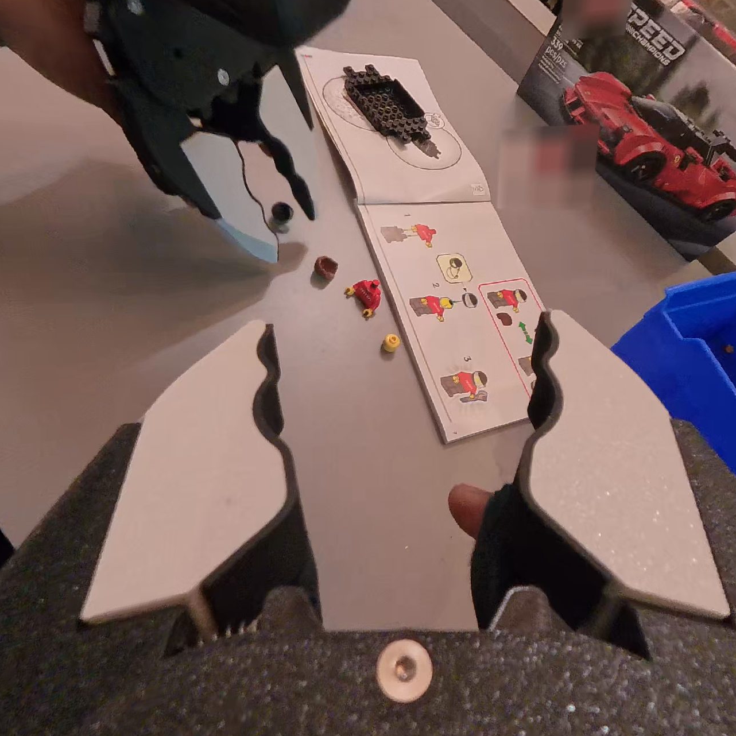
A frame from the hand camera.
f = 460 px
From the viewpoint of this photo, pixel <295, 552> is 77 millimeters away.
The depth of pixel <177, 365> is 268 millimeters.
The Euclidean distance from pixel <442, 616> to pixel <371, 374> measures 142 millimeters.
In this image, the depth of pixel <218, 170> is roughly 238 millimeters.
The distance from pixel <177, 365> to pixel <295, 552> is 215 millimeters.
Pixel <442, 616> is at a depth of 248 millimeters.
